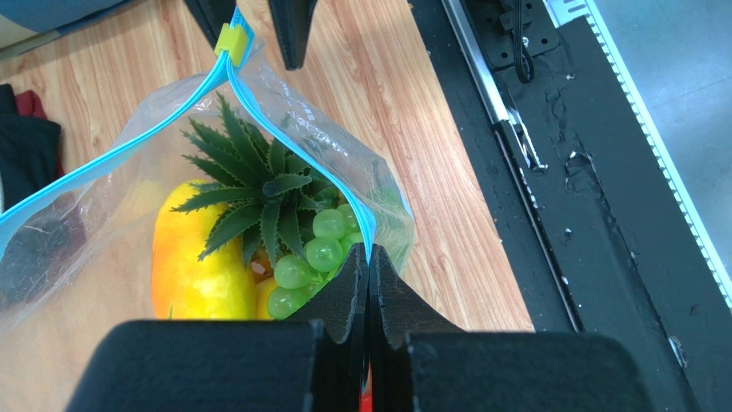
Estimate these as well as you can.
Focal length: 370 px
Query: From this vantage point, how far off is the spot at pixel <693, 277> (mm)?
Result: 317 millimetres
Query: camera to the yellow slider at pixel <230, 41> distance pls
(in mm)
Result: 148 millimetres
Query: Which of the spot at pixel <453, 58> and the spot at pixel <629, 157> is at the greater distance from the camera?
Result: the spot at pixel <453, 58>
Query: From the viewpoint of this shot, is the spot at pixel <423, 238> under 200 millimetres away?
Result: no
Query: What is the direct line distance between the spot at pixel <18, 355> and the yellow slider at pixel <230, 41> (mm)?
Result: 440 millimetres
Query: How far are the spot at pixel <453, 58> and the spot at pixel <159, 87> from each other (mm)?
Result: 308 millimetres
